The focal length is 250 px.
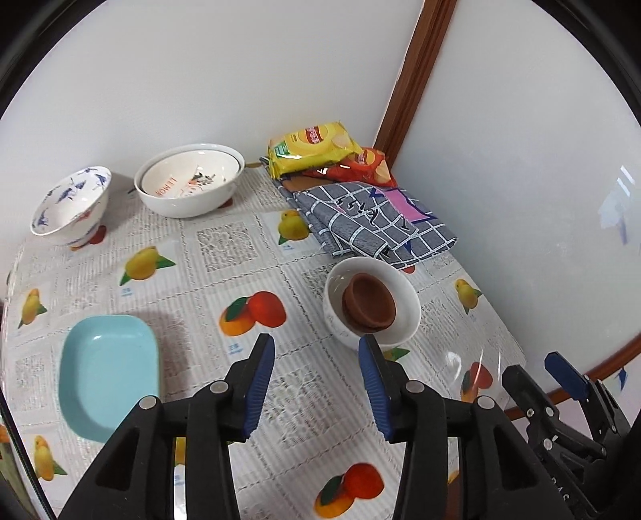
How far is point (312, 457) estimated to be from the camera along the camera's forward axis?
20.8 centimetres

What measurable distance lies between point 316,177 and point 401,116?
0.34m

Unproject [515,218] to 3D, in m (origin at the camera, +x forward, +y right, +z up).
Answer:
(0.405, 0.442, 0.134)

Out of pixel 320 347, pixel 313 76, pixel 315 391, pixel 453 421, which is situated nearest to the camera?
pixel 453 421

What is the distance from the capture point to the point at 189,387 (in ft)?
0.73

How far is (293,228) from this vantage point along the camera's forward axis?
1.309 ft

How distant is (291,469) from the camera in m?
0.20

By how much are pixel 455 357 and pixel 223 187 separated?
0.43 meters

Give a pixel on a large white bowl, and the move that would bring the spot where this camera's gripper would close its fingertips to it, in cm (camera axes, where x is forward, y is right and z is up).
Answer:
[188,180], offset (27.5, -24.7, 22.5)

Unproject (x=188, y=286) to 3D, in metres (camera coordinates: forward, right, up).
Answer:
(0.293, -0.169, -0.011)

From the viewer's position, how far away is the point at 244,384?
0.08 m

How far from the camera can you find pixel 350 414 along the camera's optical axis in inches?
9.66

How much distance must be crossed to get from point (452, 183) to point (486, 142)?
0.488 feet

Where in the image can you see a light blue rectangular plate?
(108, 368)

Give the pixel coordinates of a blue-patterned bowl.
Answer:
(70, 206)

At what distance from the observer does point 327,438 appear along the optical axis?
0.736ft

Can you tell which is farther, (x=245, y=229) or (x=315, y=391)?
(x=245, y=229)

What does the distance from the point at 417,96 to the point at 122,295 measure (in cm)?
77.1

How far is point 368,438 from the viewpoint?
231mm

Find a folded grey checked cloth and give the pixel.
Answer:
(373, 224)

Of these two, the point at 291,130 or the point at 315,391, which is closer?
the point at 315,391
